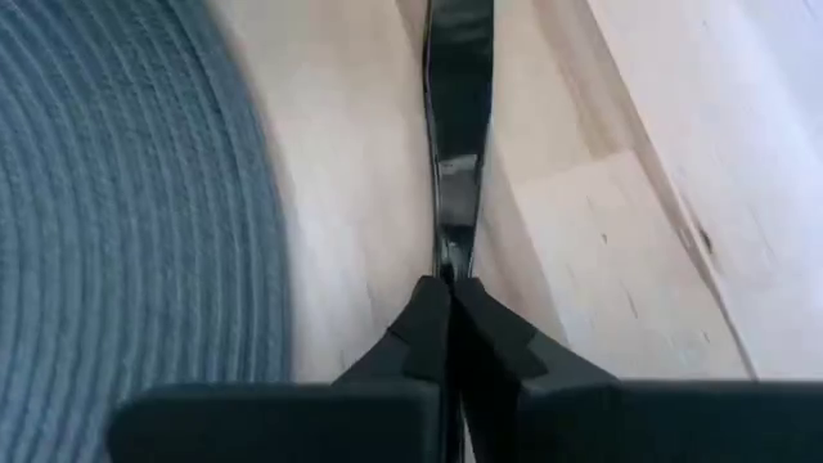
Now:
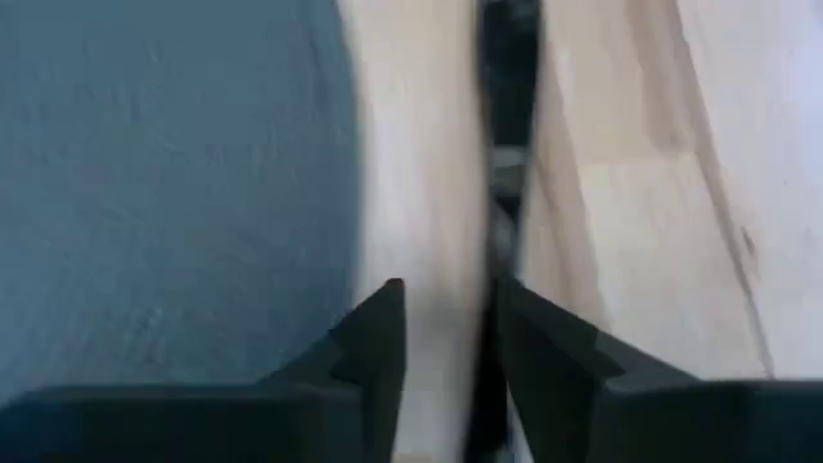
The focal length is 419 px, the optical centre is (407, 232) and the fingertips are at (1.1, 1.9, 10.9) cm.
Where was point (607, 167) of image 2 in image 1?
[543, 181]
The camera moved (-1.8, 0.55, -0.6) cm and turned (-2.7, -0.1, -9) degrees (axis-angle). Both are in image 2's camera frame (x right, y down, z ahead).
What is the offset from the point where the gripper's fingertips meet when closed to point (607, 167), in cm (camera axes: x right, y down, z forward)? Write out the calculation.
In image 1: (543, 181)
Lens distortion: small
Without the rotation = (543, 181) rotated by (2.7, 0.1, 9) degrees = (552, 183)
Disparity in x = 552 − 607 = -55 px
Pixels from centre = 552 − 407 = 145 px
Depth = (focal length × move right − pixels from centre × move ahead) / disparity = (419 × (-1.8) − 145 × (-0.6)) / (-55) = (-754.2 − (-87)) / (-55) = -667.2 / (-55) = 12.1 cm
Right of the camera = (x − centre x) × depth / focal length = (607 − 407) × 12.1 / 419 = 5.8 cm
Down from the camera = (y − centre y) × depth / focal length = (167 − 232) × 12.1 / 419 = -1.9 cm
Offset = (right, down, depth) − fingertips = (5.8, -1.9, 12.1) − (1.1, 1.9, 10.9) = (4.7, -3.8, 1.2) cm
Would closing now pinch that exact spot? no
